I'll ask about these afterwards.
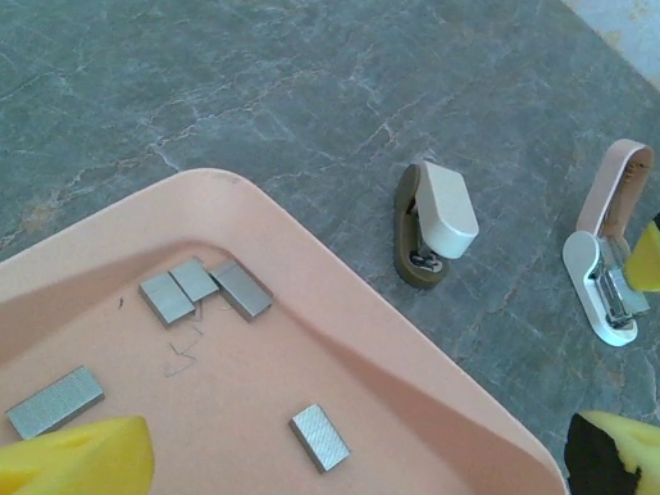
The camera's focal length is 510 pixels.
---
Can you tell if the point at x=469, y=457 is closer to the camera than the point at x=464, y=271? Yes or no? yes
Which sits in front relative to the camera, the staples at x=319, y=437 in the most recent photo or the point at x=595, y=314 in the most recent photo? the staples at x=319, y=437 in the most recent photo
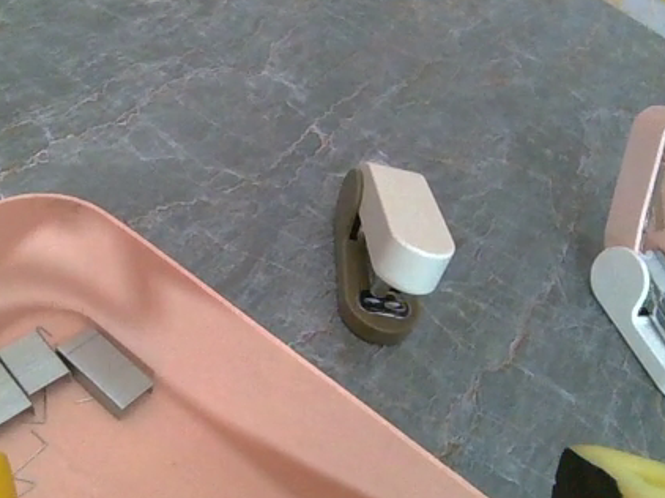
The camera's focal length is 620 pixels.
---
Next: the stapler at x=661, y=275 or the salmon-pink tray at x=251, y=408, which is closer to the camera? the salmon-pink tray
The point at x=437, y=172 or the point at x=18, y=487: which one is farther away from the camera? the point at x=437, y=172
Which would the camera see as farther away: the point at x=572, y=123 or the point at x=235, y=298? the point at x=572, y=123
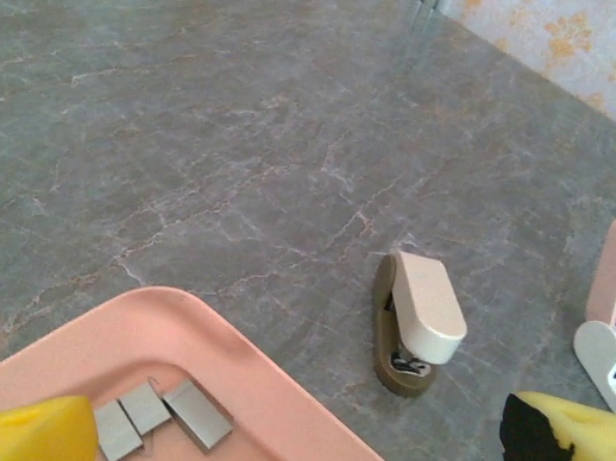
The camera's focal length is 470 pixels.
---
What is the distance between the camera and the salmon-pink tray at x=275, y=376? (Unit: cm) 14.8 centimeters
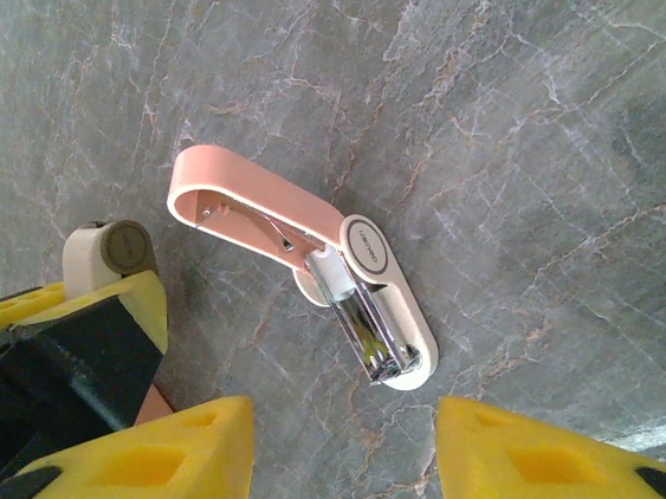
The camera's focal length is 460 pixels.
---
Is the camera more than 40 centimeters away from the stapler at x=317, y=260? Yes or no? no
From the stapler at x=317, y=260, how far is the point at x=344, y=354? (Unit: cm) 5.1 centimeters
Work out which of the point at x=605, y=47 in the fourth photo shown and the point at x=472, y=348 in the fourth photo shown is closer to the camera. the point at x=605, y=47 in the fourth photo shown
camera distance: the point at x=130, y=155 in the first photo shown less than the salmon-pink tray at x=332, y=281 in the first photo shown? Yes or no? no
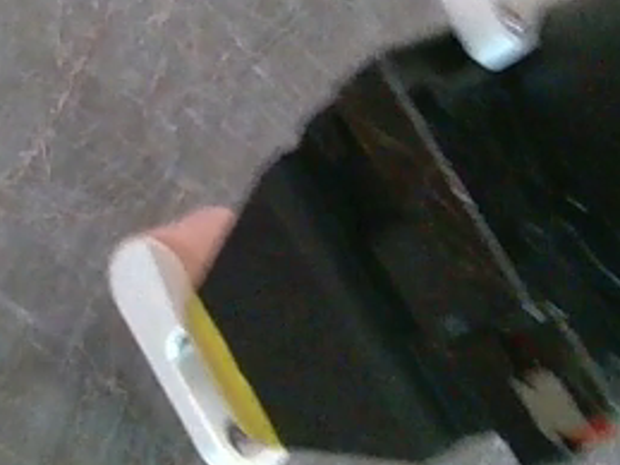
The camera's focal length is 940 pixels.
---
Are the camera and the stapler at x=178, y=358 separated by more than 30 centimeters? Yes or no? no
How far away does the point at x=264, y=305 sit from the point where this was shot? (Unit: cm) 18.0 centimeters
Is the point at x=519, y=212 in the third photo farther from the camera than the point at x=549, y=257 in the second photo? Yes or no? yes
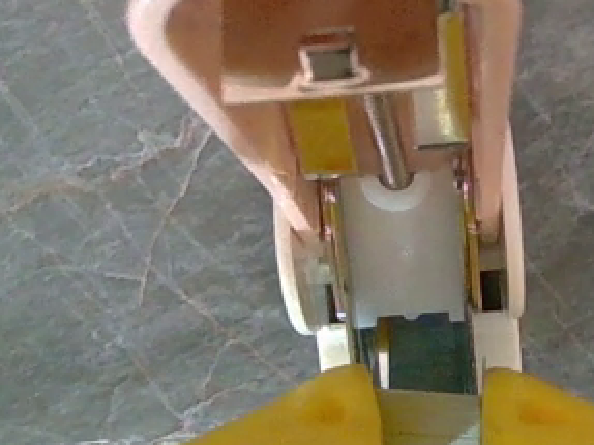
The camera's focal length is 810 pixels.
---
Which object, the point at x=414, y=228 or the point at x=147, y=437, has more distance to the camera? the point at x=147, y=437
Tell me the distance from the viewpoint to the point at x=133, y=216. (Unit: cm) 12.1 centimeters
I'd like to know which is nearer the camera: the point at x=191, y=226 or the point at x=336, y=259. the point at x=336, y=259
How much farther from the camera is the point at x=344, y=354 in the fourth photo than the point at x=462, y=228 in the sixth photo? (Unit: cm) 10.4 centimeters
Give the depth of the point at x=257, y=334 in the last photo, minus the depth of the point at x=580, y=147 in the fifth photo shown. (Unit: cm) -2.5 centimeters
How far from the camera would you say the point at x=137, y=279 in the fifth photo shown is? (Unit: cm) 21.7 centimeters
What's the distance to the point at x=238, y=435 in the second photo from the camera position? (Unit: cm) 16.5 centimeters
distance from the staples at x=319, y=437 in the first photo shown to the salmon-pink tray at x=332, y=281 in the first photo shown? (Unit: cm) 5.8 centimeters
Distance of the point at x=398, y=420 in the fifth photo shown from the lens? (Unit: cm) 16.9 centimeters
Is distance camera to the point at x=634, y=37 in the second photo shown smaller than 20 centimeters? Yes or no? no
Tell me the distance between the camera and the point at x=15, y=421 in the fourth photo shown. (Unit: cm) 16.0 centimeters
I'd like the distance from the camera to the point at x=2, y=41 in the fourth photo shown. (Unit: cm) 31.6 centimeters
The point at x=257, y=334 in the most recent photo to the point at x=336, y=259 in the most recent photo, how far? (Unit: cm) 3.4 centimeters
